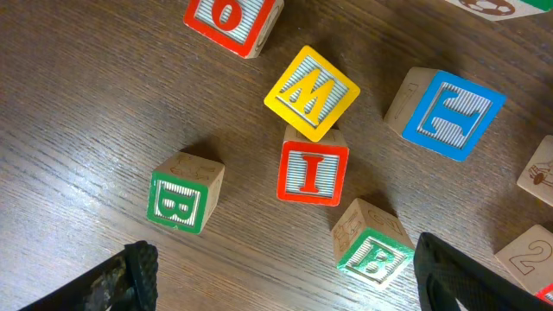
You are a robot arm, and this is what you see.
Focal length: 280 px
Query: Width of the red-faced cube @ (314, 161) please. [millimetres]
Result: 29 millimetres, roughly.
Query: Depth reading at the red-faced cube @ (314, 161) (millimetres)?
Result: That's 127 millimetres.
